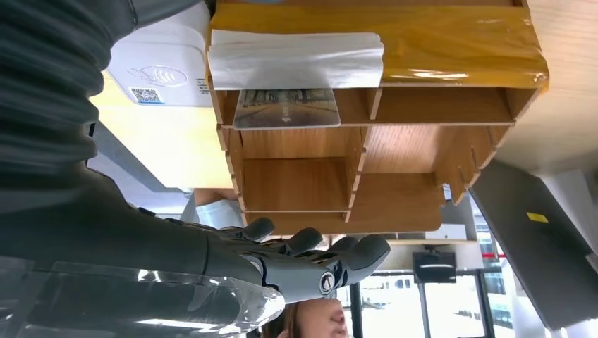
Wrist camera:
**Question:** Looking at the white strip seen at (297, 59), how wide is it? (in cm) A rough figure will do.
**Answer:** Best guess: 3 centimeters.

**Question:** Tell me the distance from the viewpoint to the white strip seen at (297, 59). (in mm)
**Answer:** The white strip seen at (297, 59) sits about 162 millimeters away.

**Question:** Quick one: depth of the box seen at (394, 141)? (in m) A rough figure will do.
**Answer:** 0.28 meters, roughly.

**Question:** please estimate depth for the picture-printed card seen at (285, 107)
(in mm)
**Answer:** Roughly 162 millimeters.

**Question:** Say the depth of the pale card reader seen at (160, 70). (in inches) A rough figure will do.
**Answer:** Roughly 9 inches from the viewpoint.

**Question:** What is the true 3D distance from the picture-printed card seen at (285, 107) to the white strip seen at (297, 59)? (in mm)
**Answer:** The distance is about 26 millimeters.

